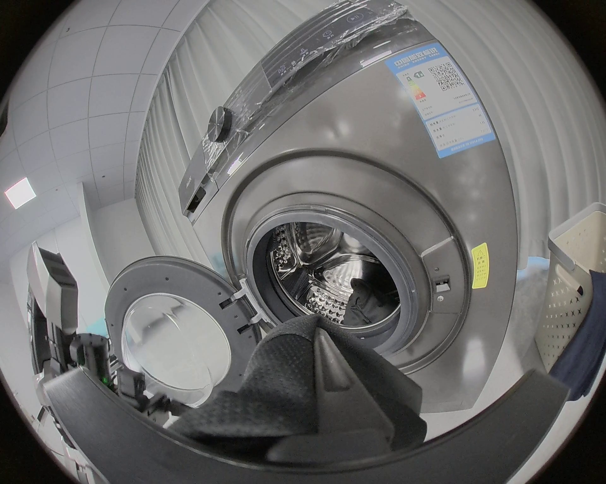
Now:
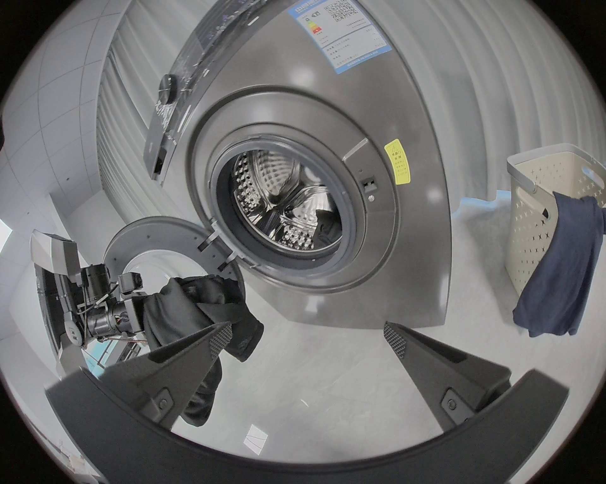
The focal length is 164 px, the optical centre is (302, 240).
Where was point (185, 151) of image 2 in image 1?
[227, 199]
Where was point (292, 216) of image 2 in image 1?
[321, 277]
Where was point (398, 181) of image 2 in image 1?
[474, 286]
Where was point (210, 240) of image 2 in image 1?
[235, 298]
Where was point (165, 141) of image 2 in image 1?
[206, 182]
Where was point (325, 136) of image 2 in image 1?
[406, 226]
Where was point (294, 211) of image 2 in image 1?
[324, 273]
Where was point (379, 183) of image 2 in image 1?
[452, 284]
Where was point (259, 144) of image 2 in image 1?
[322, 217]
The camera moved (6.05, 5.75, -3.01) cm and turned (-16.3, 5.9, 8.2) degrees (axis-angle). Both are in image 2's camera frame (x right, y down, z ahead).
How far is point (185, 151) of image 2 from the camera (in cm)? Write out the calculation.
Same point in image 1: (227, 199)
Lens distortion: too large to triangulate
Depth by eye ≈ 26.6 cm
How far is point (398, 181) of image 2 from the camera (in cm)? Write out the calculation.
Same point in image 1: (474, 286)
Lens distortion: too large to triangulate
Depth by eye ≈ 18.3 cm
